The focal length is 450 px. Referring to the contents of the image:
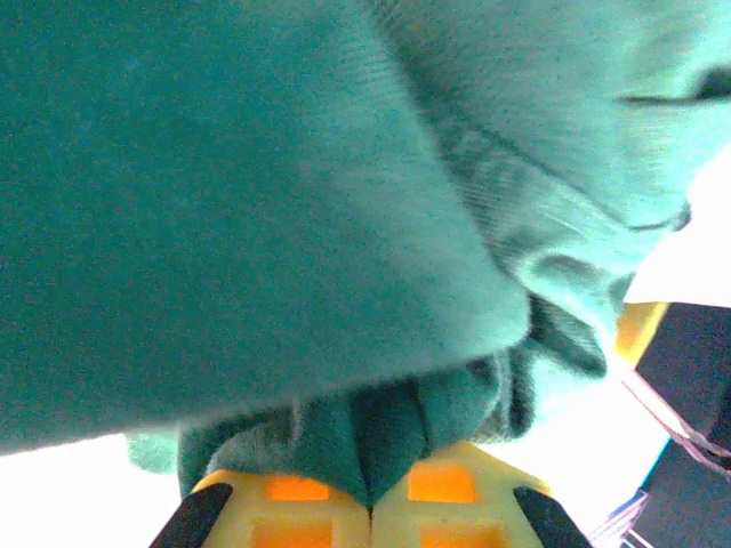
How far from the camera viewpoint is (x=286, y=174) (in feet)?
0.267

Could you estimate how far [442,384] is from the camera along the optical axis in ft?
0.265

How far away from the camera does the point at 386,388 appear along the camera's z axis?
0.257ft

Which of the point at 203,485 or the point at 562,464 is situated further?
the point at 562,464

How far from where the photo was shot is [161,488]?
5.19 inches

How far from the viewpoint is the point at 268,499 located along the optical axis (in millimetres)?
60

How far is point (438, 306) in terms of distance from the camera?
0.085 meters

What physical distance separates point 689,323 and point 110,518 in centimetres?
22.5

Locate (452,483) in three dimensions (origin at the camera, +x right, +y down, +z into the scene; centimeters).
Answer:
(1.4, 3.3, 7.0)

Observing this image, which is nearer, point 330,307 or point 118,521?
point 330,307

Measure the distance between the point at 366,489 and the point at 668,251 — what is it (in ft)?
0.946

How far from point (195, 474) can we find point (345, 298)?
46mm

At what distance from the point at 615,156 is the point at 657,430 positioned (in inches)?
19.06

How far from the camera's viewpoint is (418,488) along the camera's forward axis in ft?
0.230

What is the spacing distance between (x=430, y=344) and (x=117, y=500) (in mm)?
107

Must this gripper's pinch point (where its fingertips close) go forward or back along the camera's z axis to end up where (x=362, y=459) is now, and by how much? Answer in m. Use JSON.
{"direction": "back", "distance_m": 0.024}

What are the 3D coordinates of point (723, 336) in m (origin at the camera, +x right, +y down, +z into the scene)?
(0.146, 0.026, 0.179)

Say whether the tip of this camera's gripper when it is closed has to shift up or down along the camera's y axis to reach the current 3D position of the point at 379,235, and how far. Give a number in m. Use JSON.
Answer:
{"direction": "up", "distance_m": 0.041}

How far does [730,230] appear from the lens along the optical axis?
31.8 cm

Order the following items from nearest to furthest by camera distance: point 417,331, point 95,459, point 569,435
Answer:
point 417,331 → point 95,459 → point 569,435

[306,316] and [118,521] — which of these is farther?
[118,521]

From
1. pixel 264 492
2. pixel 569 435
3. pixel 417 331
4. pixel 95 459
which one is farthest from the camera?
pixel 569 435

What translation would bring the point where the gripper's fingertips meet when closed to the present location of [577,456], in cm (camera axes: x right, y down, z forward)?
(16.4, 10.8, 25.0)

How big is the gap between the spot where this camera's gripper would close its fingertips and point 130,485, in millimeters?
80

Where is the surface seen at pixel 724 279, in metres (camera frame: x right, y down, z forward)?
(0.296, 0.005, 0.362)

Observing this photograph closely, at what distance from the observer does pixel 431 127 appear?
3.48 inches

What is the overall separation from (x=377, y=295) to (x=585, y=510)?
466mm
